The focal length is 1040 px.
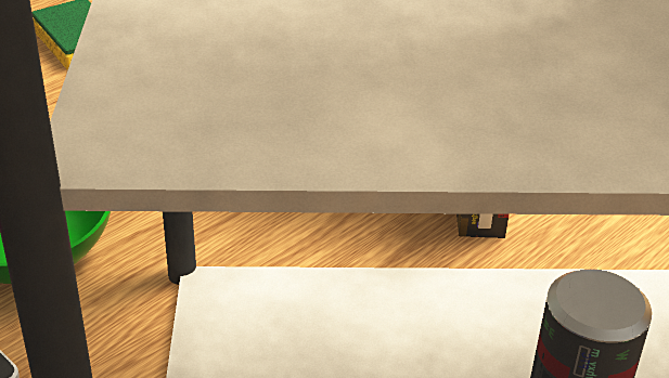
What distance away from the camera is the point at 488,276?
75.0 cm

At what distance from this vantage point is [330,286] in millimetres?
738

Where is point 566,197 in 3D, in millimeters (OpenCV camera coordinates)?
(72, 3, 326)

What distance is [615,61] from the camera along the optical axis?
1.277ft

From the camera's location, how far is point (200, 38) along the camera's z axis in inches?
15.57

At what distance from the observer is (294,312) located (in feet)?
2.350

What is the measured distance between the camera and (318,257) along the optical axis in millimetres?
775

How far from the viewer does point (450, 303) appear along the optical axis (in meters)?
0.727

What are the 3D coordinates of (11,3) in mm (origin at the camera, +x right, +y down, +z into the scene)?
(-86, -49, 273)

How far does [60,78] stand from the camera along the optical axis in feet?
3.157

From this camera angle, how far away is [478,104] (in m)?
0.364
